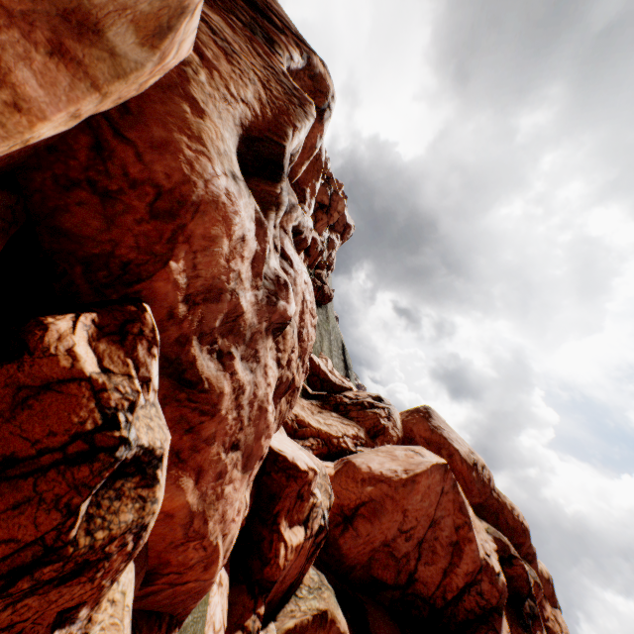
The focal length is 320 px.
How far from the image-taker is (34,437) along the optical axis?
2.19 metres

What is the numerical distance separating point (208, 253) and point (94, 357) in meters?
1.46

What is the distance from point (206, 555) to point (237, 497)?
2.94ft

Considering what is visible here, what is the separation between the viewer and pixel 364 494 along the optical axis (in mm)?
23484

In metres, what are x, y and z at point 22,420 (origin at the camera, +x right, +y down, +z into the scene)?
(-2.02, 0.71, 2.17)

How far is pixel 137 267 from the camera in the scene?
2920 mm

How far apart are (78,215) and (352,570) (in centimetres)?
2826

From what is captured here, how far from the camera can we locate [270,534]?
1316 cm

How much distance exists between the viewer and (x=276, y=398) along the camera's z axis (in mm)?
7035

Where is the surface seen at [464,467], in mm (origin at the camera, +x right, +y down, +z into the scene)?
(17243, 17591, 37156)

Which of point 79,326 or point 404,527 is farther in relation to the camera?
point 404,527

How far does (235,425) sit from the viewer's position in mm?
4934

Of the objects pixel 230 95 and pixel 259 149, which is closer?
pixel 230 95

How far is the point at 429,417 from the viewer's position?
4159 centimetres

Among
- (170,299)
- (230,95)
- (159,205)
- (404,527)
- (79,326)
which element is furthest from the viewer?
(404,527)

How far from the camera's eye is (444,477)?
2670 cm

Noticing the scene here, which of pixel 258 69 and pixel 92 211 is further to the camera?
pixel 258 69

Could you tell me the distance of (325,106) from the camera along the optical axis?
7.25 metres

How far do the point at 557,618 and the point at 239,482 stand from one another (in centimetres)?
5872

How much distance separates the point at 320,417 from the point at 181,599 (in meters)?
33.9

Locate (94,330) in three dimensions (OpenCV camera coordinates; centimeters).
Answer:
(-186, 11, 266)

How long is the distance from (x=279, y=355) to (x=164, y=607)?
15.2ft

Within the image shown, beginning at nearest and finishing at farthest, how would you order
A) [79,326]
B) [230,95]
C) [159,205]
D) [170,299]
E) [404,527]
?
[79,326]
[159,205]
[170,299]
[230,95]
[404,527]
